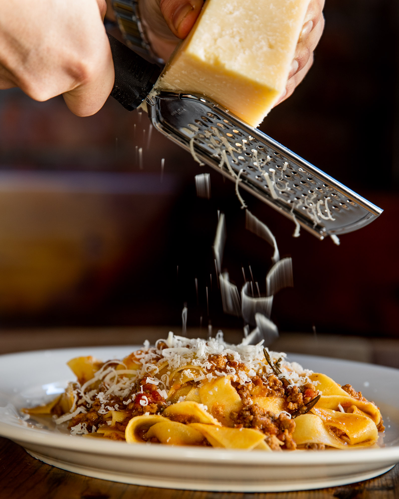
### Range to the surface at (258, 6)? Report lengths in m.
roughly 0.402 meters

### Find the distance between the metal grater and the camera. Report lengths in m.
roughly 0.449 meters

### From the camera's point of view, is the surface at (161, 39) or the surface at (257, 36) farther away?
the surface at (161, 39)

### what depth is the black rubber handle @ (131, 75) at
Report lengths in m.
roughly 0.429 meters

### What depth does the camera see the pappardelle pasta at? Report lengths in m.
roughly 0.425 meters

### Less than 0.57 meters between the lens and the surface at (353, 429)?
yes

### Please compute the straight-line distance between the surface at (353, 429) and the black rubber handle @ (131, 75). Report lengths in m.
roughly 0.236 meters

